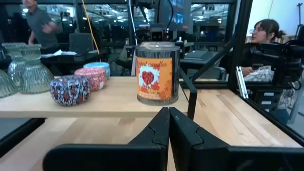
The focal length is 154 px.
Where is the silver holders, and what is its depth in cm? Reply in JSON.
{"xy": [157, 73], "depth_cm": 23.8}
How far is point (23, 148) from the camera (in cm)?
36.4
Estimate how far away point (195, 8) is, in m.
3.210
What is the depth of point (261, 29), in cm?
134.8
